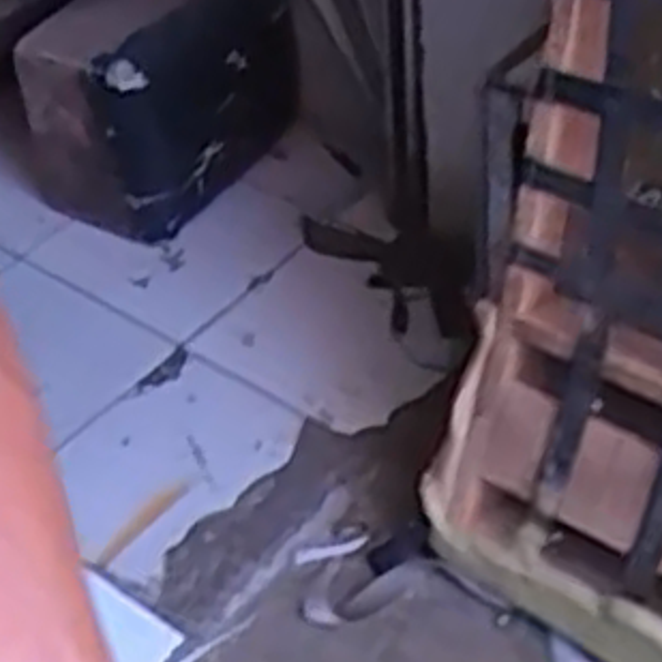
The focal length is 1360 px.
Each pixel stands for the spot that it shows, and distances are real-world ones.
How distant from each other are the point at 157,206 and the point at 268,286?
17.3cm

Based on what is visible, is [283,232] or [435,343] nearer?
[435,343]

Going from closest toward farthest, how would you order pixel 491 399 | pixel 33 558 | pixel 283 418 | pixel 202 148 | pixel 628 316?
pixel 33 558, pixel 628 316, pixel 491 399, pixel 283 418, pixel 202 148

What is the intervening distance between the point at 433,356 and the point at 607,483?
0.333 meters

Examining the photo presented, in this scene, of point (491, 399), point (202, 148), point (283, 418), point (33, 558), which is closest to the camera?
point (33, 558)

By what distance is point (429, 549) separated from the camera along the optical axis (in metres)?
1.377

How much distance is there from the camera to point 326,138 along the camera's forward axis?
1.816m

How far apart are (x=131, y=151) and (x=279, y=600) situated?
0.578 meters

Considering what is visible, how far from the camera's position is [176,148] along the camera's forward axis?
166.6 centimetres

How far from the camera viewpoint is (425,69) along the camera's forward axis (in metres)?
1.550

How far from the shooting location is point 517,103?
4.295 ft

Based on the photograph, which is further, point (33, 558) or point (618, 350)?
point (618, 350)

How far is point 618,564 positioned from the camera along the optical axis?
1.250m

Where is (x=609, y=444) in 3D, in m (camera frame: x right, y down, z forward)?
(0.245, 0.100, 1.245)

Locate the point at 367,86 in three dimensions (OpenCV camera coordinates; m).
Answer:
(0.045, -0.304, 1.695)

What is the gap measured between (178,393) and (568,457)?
48.3cm

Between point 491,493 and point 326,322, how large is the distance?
0.373m

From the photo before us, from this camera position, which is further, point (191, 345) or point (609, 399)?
point (191, 345)

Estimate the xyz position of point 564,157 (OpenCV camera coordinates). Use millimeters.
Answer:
(190, -143, 1138)

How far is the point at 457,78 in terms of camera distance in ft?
4.925

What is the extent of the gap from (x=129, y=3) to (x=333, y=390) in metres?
0.510

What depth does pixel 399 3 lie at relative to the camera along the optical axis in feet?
5.023

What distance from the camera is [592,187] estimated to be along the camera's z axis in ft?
3.764
